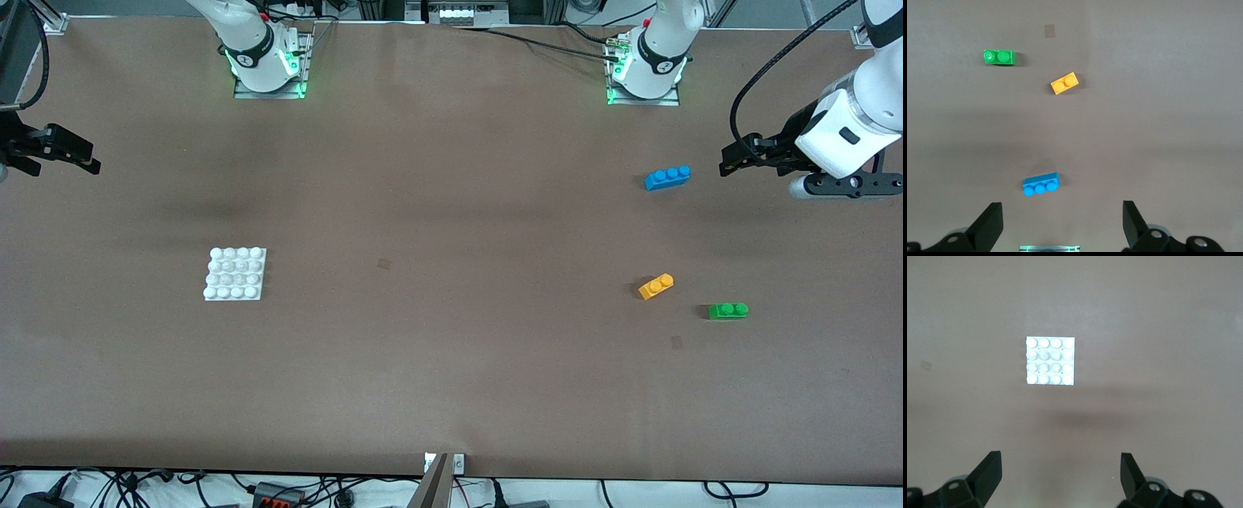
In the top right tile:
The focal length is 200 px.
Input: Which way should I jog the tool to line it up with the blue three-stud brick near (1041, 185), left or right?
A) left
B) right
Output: A
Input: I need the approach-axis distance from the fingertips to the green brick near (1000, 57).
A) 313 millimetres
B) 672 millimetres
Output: A
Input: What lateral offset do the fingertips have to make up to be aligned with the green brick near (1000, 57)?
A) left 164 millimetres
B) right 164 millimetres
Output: A
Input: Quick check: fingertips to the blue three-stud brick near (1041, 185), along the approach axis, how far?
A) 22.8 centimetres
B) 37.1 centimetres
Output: B
